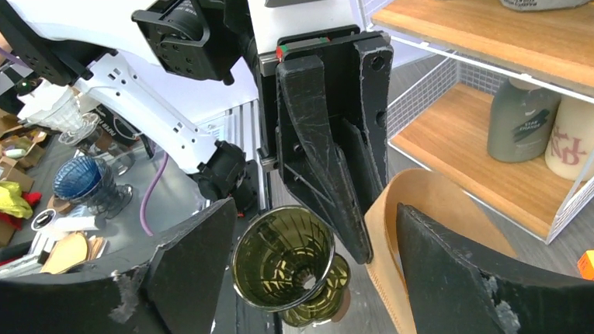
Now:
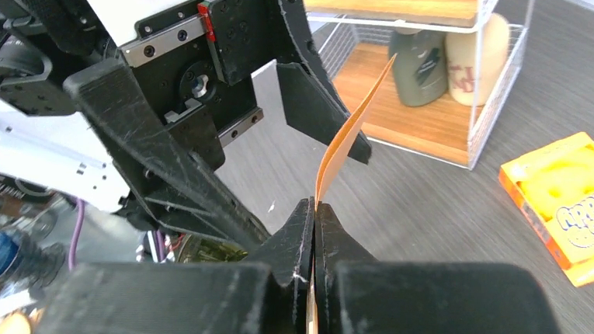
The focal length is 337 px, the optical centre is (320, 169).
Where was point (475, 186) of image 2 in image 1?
[547, 262]
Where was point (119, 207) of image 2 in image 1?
[197, 170]
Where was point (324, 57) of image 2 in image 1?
[421, 89]
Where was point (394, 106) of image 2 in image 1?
[479, 154]
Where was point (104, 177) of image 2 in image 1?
[193, 140]
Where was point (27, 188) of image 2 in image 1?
[118, 128]
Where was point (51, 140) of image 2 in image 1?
[162, 95]
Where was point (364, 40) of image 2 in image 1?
[465, 81]
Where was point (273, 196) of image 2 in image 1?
hidden
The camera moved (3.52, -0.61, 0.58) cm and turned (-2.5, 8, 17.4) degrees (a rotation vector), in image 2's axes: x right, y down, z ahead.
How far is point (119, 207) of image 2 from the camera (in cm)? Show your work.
In image 1: (197, 170)
Lens distortion: small
With the camera's turn undone = (197, 170) rotated by (2.5, -8, -17.4) degrees = (146, 202)
Parallax in x = 146 − 119 = 27 px
Pixels from centre = 146 − 320 = -174 px
Depth = (focal length × move right − pixels from centre × move ahead) ÷ parallax = (337 × 3.52 − (-174) × 0.58) ÷ 27 = (1186.24 − (-100.92)) ÷ 27 = 1287.16 ÷ 27 = 47.7 cm
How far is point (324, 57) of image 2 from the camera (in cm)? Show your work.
In image 1: (421, 89)
Lens distortion: small
With the camera's turn undone = (421, 89) rotated by (2.5, -8, -17.4) degrees = (343, 56)
Parallax in x = 343 − 324 = 19 px
Pixels from centre = 343 − 320 = 23 px
Depth = (focal length × move right − pixels from centre × move ahead) ÷ parallax = (337 × 3.52 − 23 × 0.58) ÷ 19 = (1186.24 − 13.34) ÷ 19 = 1172.9 ÷ 19 = 61.7 cm
